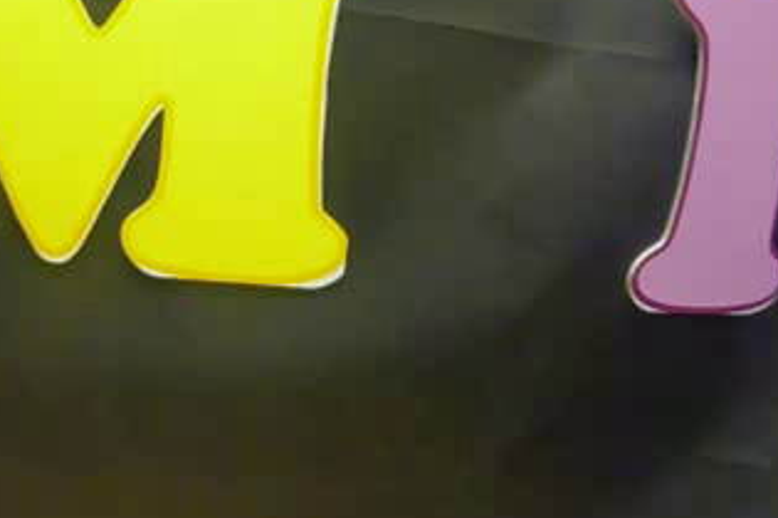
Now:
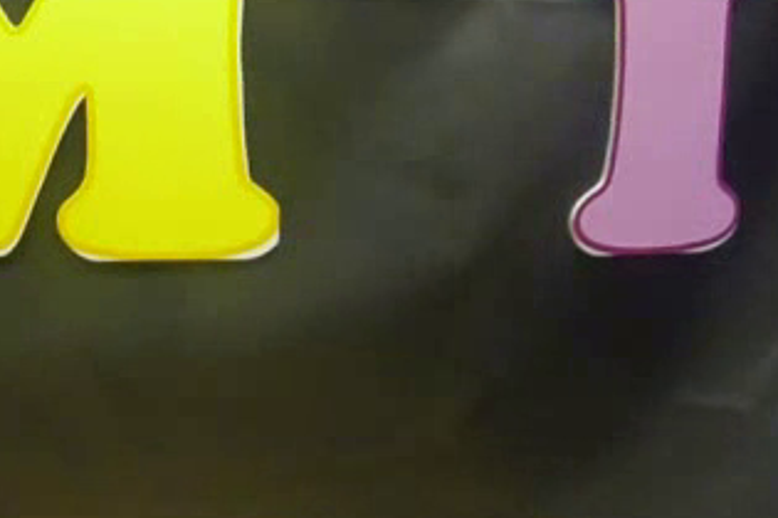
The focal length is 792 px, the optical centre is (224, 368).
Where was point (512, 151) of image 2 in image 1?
[580, 202]
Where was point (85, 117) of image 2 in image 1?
[161, 128]
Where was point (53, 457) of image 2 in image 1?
[84, 466]
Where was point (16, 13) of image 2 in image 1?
[99, 14]
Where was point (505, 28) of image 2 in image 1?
[588, 78]
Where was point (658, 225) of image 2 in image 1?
[709, 286]
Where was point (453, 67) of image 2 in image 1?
[532, 112]
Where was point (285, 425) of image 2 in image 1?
[322, 452]
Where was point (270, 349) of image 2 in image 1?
[318, 376]
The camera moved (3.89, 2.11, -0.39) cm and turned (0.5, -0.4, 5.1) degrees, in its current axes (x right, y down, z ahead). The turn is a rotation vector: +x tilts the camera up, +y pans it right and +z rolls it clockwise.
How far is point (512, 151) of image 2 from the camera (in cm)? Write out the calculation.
Match in image 1: (580, 202)
Lens distortion: too large to triangulate
Depth ≈ 50.6 cm
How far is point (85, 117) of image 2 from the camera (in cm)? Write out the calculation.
Match in image 1: (161, 128)
Lens distortion: too large to triangulate
Depth ≈ 50.8 cm
